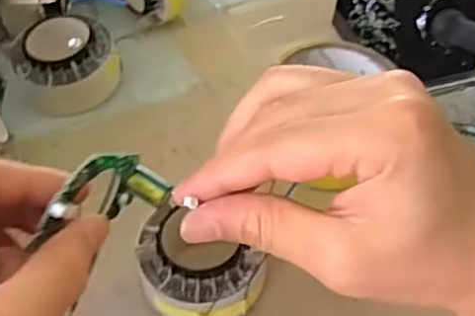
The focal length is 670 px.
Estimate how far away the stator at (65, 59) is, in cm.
43.9
